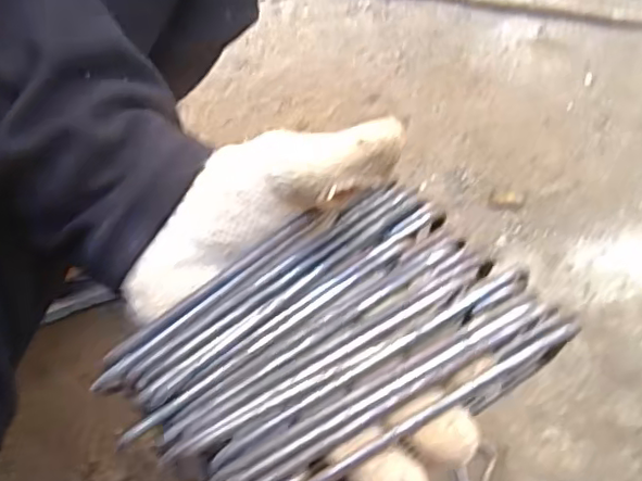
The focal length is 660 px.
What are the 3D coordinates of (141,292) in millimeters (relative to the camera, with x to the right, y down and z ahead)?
(-72, 21, 275)

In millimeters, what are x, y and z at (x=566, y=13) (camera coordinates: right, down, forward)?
(245, -226, 636)

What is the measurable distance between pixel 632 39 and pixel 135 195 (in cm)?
54.7

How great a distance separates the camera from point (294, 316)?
0.275 meters

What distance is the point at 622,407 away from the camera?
0.529m

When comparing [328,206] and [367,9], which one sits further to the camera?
[367,9]

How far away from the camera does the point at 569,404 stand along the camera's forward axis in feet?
1.745

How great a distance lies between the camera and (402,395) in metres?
0.250

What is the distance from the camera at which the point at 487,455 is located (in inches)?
20.31

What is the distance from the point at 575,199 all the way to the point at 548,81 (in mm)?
119

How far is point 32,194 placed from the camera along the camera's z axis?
0.891 ft

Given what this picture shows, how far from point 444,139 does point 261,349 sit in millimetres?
389

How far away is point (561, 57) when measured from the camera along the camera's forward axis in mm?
620

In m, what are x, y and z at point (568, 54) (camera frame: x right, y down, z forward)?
(0.241, -0.181, 0.622)

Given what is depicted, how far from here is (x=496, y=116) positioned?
1.999 feet

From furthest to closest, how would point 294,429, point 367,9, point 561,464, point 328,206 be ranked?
point 367,9
point 561,464
point 328,206
point 294,429

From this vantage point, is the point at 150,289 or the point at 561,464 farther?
the point at 561,464

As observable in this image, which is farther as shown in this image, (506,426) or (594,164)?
(594,164)

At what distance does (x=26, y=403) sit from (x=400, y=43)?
0.448 m

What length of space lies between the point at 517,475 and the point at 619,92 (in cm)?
36.1

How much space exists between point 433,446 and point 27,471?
0.369 m

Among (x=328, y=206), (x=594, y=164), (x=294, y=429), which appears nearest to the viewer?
(x=294, y=429)

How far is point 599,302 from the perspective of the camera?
55.4 centimetres
